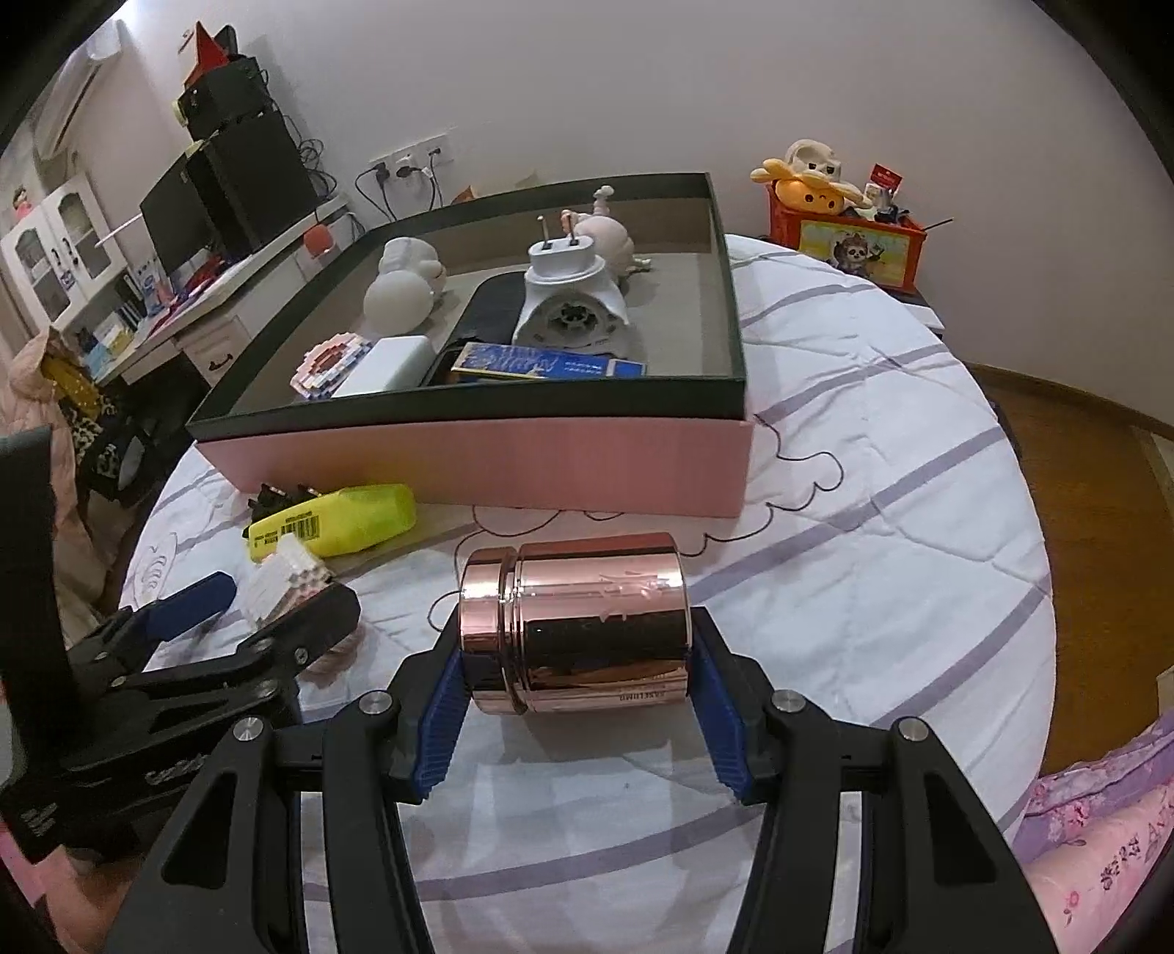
I'd like to know the width of the copper tin @ (x=569, y=624). Answer in mm. I'd estimate 53 millimeters.
From the camera, how far is the copper tin @ (x=569, y=624)? Answer in mm. 100 millimeters.
